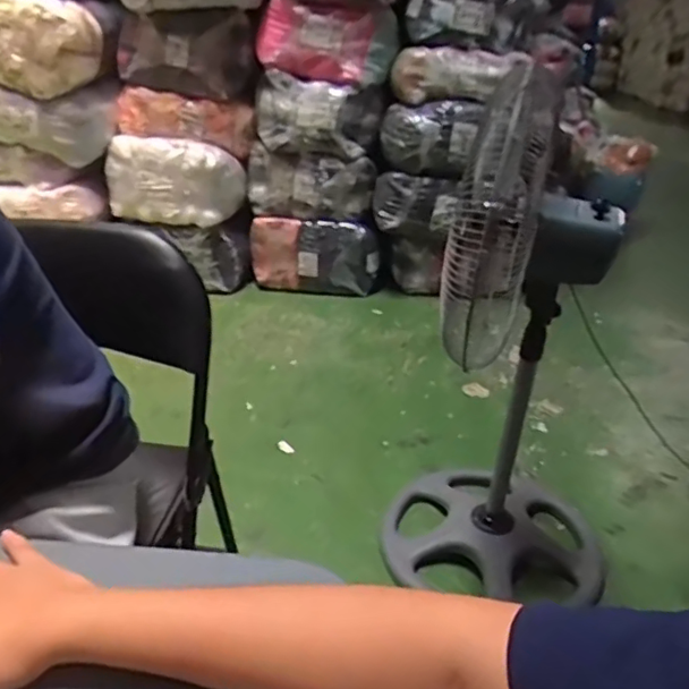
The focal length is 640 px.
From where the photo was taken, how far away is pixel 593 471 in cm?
174.4

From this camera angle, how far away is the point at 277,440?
176.8 cm

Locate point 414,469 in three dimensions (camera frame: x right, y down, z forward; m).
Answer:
(0.184, 0.330, 1.689)

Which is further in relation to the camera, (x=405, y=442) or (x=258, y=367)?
(x=258, y=367)

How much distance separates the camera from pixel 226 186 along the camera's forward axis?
2.164m

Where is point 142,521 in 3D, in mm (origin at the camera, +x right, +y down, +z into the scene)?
(-272, 239, 862)

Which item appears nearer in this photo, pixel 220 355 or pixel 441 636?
pixel 441 636

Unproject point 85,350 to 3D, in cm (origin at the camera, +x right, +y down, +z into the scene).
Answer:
(-32.2, 0.8, 79.6)

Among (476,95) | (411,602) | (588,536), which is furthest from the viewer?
(476,95)

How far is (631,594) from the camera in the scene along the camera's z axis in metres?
1.382

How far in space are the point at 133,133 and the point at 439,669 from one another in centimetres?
216.5

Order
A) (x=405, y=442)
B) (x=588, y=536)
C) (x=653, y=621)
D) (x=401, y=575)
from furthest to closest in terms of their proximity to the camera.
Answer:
1. (x=405, y=442)
2. (x=588, y=536)
3. (x=401, y=575)
4. (x=653, y=621)

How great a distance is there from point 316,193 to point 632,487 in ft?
4.461

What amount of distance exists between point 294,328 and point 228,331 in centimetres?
22.9

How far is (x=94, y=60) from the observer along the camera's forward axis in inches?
77.92

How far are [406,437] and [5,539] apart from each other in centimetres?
141.4

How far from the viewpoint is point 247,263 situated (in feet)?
7.812

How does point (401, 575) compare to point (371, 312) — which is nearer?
point (401, 575)

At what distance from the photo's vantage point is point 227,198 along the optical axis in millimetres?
2203

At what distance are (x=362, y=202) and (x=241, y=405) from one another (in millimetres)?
863

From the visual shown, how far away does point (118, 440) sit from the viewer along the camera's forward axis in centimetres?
79.7

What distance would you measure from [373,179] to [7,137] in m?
1.191

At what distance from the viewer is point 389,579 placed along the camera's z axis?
4.423 ft
